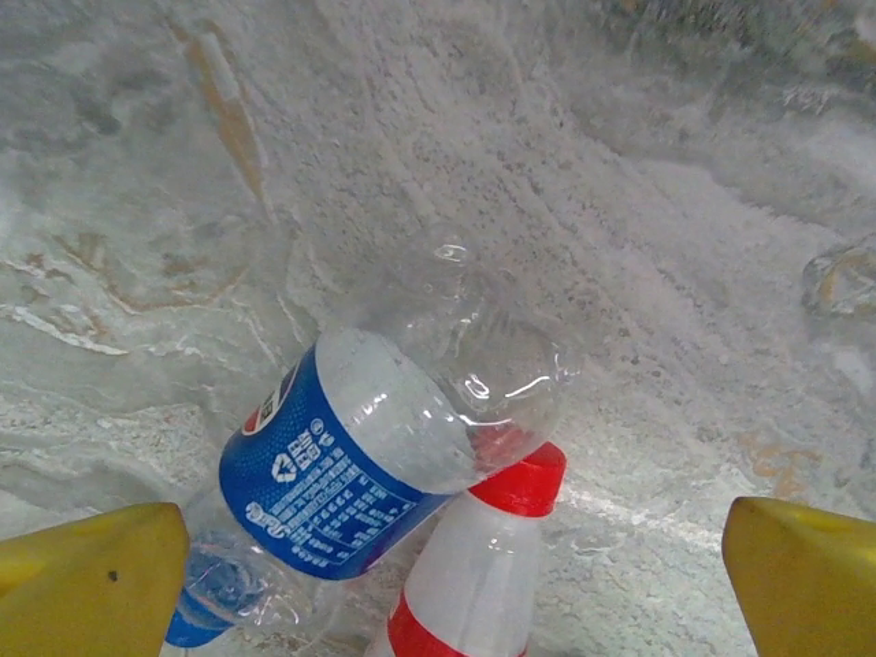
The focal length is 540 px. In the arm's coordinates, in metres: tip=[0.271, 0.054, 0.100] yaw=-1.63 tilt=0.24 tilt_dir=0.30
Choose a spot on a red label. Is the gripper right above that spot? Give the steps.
Red label: at (412, 630)
Spot straight below the gripper: (463, 452)
Offset right in the image ≈ -0.017 m
Offset up in the image ≈ -0.071 m
Image right, in the arm's axes = (cos(yaw), sin(yaw)) = (cos(-1.63), sin(-1.63)) = (-0.059, -0.998)
Image up, in the arm's axes = (-sin(yaw), cos(yaw)) = (0.998, -0.059)
Move = offset right × image right + offset up × image up = -0.017 × (-0.059, -0.998) + (-0.071) × (0.998, -0.059) = (-0.070, 0.021) m
New position = tip + move = (0.271, 0.054) + (-0.070, 0.021) = (0.201, 0.075) m
Distance to move = √((-0.070)² + 0.021²) = 0.073 m
Lined up (within 0.02 m)? 0.073 ≥ 0.02, so no
